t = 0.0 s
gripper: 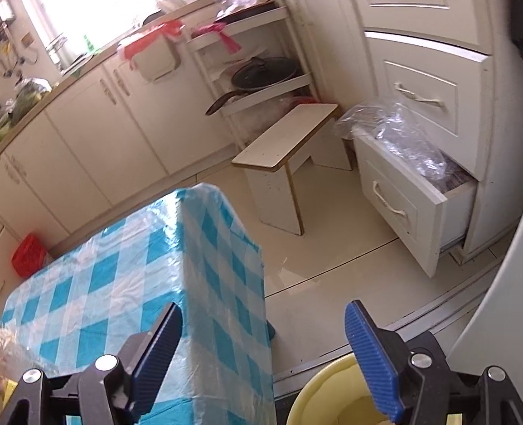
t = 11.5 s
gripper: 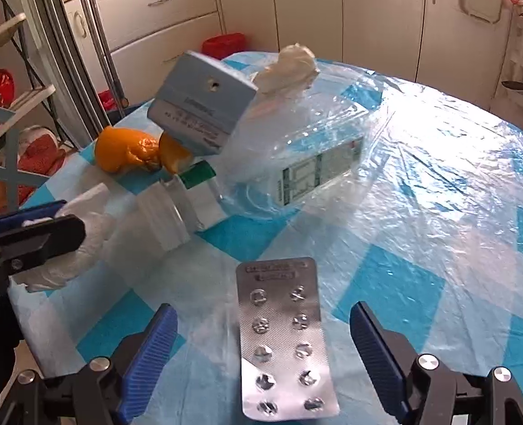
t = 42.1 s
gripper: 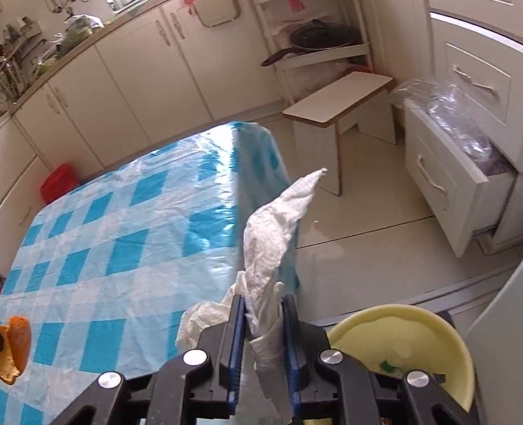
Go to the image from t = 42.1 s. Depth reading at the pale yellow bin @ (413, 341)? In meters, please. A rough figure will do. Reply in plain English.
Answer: The depth is 0.3 m.
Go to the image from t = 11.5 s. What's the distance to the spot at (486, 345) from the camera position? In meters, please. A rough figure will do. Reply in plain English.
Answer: Maybe 0.1 m.
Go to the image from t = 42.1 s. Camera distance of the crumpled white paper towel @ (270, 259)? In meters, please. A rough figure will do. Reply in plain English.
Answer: I'd estimate 0.1 m.
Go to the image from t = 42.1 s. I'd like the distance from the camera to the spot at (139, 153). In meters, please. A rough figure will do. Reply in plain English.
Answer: 1.4 m from the camera.
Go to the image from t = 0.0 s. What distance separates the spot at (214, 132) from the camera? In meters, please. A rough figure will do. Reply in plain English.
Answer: Roughly 1.3 m from the viewpoint.
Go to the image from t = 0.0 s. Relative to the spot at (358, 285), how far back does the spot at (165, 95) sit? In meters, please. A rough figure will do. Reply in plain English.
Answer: About 0.4 m further away.
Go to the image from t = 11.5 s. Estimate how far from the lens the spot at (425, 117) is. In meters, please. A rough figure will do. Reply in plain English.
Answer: Close to 0.3 m.
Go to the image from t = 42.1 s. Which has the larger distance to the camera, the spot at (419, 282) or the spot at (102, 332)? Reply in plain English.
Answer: The spot at (419, 282) is farther.
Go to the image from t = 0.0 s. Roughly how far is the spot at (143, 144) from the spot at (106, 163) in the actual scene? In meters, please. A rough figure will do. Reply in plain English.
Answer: My estimate is 0.2 m.
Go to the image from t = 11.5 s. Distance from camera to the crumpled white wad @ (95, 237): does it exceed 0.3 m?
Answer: No
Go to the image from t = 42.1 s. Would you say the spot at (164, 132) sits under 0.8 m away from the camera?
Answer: No
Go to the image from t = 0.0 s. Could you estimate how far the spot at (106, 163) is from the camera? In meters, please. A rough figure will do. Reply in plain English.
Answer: Estimated at 1.2 m.
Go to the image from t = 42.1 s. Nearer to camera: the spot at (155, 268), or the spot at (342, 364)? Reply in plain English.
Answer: Looks like the spot at (342, 364).
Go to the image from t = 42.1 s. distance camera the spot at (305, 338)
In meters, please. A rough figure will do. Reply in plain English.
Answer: Somewhere near 0.1 m.
